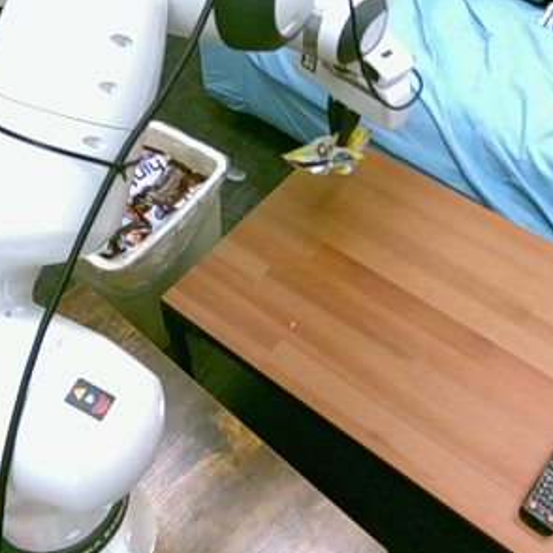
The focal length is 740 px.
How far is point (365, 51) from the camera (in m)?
0.91
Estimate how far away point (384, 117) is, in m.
1.04
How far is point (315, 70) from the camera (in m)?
1.11
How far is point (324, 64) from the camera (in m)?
1.09
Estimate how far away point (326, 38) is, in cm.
89.1
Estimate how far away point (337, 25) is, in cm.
88.1
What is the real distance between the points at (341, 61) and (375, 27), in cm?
5.8
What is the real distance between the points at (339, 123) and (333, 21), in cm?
28.1
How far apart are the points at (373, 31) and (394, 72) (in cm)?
10.3
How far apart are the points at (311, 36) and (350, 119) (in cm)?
24.0
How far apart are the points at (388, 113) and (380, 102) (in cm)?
2.0
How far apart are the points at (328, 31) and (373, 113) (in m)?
0.20
